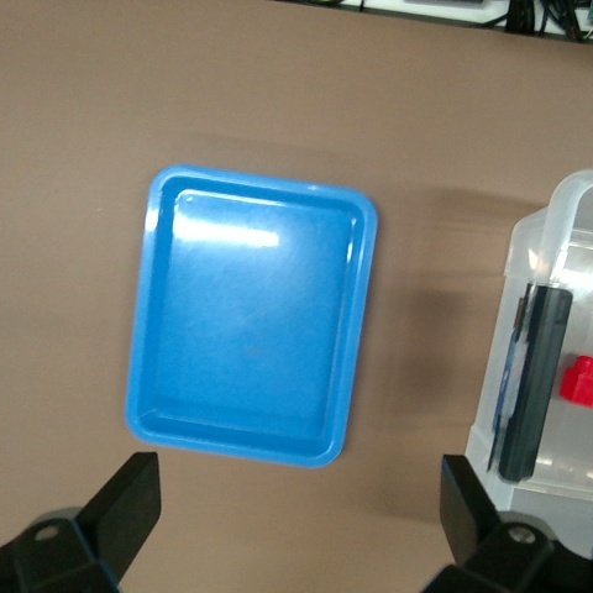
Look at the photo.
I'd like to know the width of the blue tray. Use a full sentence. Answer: The blue tray is roughly 26.2 cm across.
